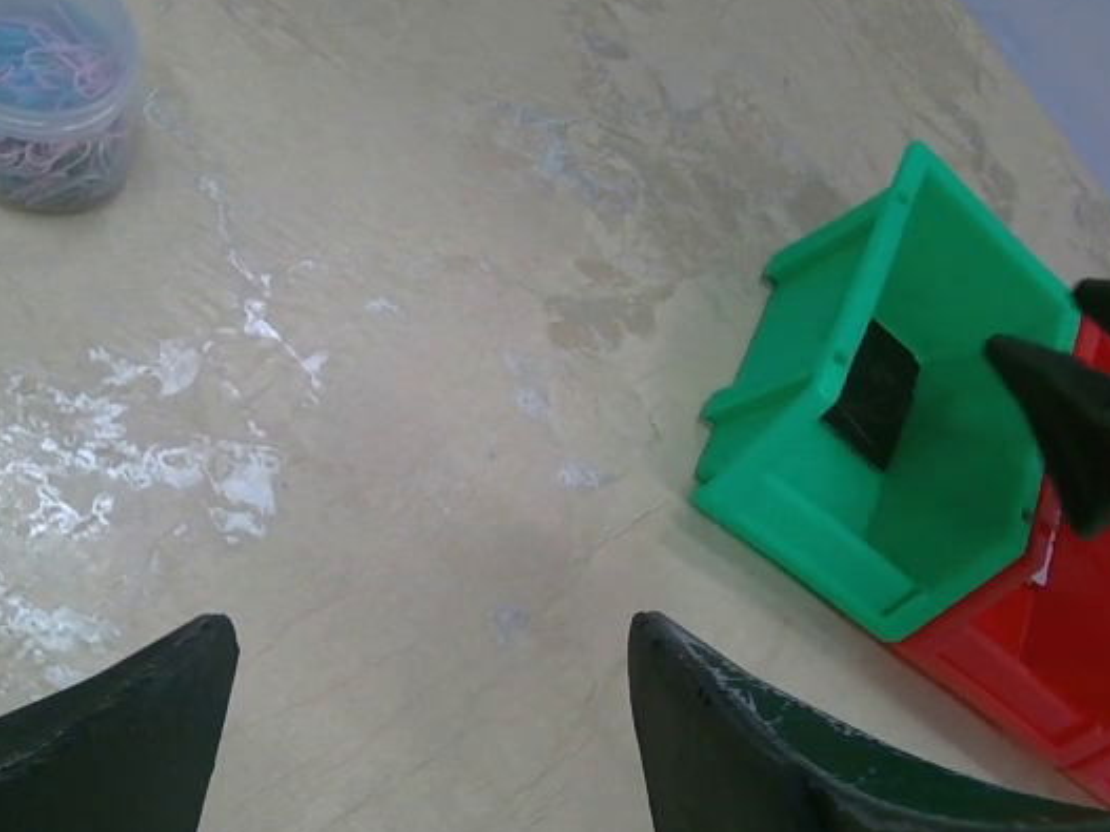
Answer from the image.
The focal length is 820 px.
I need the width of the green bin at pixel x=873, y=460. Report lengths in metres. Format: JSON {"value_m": 0.142}
